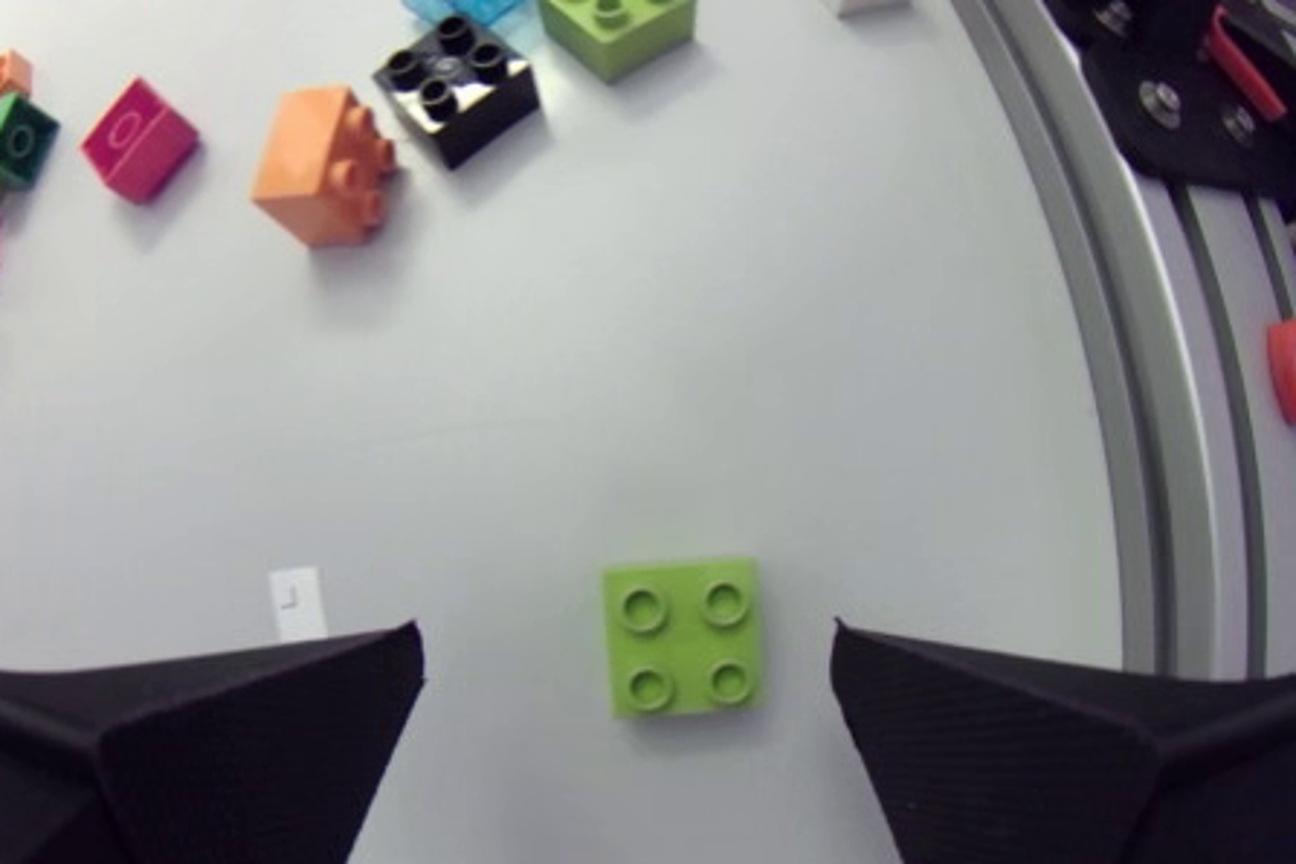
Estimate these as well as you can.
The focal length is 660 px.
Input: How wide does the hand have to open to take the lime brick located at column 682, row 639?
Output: About 3 centimetres
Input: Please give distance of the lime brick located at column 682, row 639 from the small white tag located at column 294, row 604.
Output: About 10 centimetres
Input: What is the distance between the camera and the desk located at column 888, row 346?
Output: About 15 centimetres
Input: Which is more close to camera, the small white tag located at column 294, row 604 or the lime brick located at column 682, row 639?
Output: The lime brick
